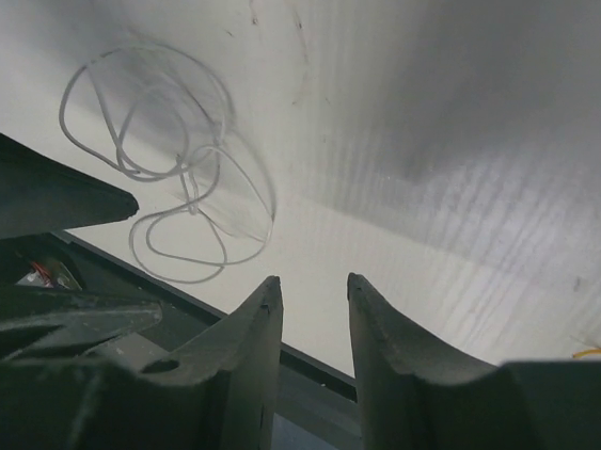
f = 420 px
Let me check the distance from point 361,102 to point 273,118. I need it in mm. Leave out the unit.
39
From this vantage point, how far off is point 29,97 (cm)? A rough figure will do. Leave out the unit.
25
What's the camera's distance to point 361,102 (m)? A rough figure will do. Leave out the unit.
0.14
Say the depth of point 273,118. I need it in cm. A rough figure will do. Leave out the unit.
16
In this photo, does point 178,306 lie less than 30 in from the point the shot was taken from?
yes
